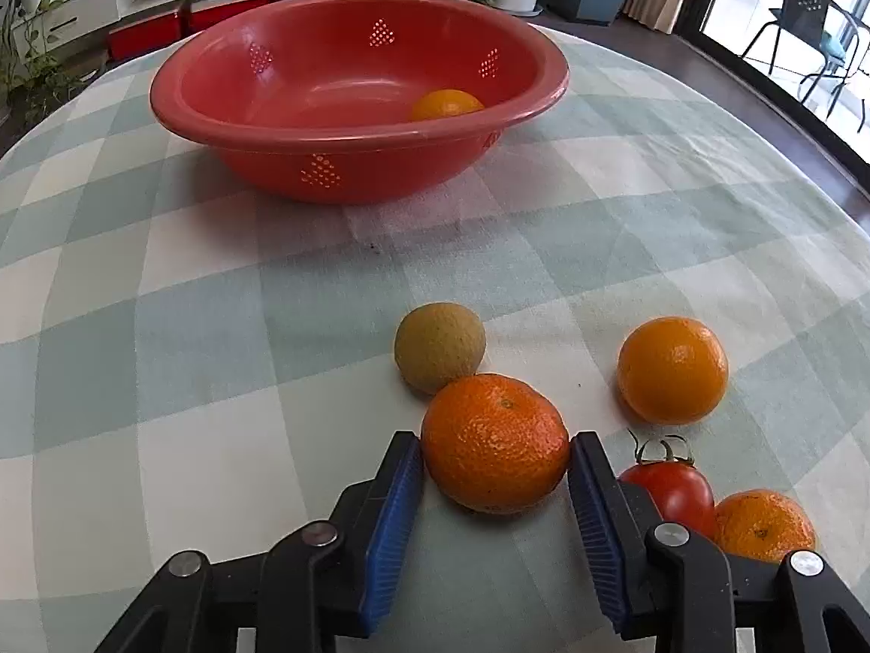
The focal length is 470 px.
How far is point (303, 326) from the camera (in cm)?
15.2
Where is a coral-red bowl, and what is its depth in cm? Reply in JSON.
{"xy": [306, 89], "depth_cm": 23.8}
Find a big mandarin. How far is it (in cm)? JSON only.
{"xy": [761, 523], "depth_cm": 10.6}
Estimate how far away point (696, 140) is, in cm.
28.8
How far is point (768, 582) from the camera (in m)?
0.064
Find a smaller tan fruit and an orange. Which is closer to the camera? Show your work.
Smaller tan fruit: at (439, 340), depth ≈ 13.3 cm
Orange: at (493, 438), depth ≈ 10.8 cm
Comparison: 10.8 < 13.3
Closer to the camera: orange
